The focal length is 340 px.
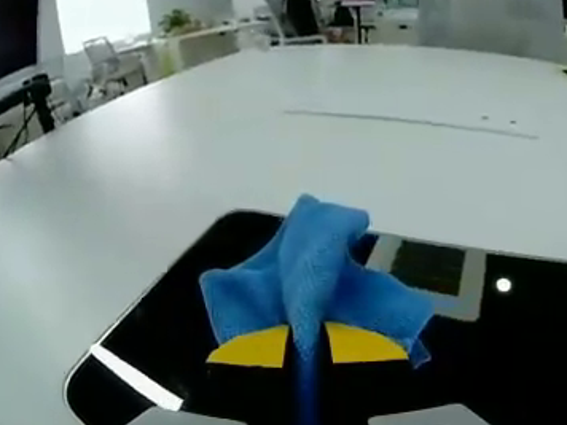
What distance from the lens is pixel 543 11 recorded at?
0.605 m

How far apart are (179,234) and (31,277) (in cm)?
11.8

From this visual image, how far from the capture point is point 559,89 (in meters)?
0.406

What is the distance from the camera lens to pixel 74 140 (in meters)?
0.436

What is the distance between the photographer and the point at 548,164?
223mm

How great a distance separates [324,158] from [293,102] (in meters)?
0.172

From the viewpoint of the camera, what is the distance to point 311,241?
14.0 centimetres

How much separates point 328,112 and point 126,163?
234 mm

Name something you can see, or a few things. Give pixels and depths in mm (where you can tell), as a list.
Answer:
- dark mirror [508,362]
- cleaning cloth [309,266]: 127 mm

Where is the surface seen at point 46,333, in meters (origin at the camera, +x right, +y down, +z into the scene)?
(-0.132, 0.072, 0.146)

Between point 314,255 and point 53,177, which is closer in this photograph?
point 314,255

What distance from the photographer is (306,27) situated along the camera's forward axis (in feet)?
6.278

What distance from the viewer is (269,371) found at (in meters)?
0.081

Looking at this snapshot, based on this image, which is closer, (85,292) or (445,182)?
(85,292)

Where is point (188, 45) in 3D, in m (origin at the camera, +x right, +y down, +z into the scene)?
(-1.064, -1.823, 3.277)

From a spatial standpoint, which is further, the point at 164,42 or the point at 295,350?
the point at 164,42

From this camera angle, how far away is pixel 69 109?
345.8 cm

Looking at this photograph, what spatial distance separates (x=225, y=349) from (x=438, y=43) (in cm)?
97.1
